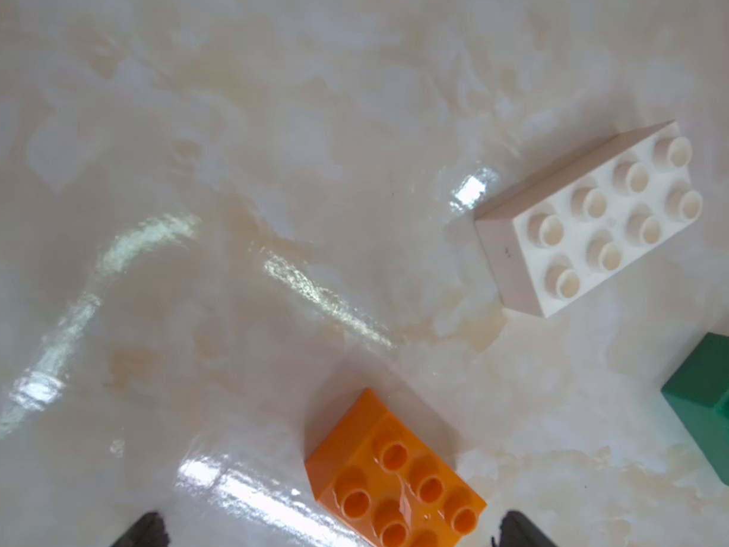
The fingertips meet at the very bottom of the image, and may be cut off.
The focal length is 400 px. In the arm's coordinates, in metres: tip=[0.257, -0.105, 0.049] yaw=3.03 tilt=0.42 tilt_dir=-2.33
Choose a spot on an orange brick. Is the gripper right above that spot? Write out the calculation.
Orange brick: pixel (384, 483)
Going straight down, the gripper lands at: (316, 478)
Error right in the picture ~ 0.019 m
Error up in the picture ~ -0.003 m
Picture right, in the arm's axes = (cos(yaw), sin(yaw)) = (cos(3.03), sin(3.03)) = (-0.994, 0.111)
Picture up, in the arm's axes = (-sin(yaw), cos(yaw)) = (-0.111, -0.994)
Move = error right * picture right + error up * picture up = 0.019 * (-0.994, 0.111) + (-0.003) * (-0.111, -0.994) = (-0.019, 0.005) m
Target = tip + move = (0.257, -0.105) + (-0.019, 0.005) = (0.238, -0.100) m
Distance to move = sqrt((-0.019)**2 + 0.005**2) = 0.01965 m
Lined up (within 0.02 m)? 0.01965 < 0.02, so yes
